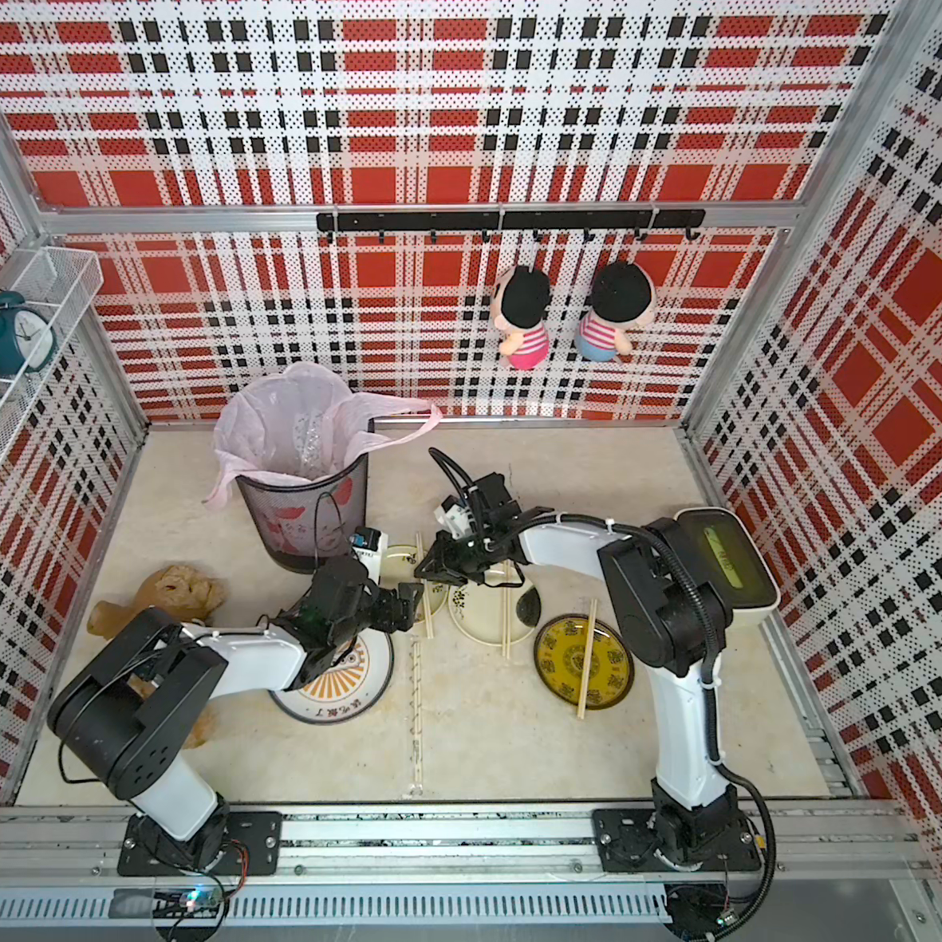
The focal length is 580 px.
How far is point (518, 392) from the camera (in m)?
1.263
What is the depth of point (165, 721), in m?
0.457
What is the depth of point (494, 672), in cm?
90.3
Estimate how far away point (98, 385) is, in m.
1.134
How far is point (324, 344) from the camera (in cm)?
114.4
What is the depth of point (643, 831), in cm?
75.0
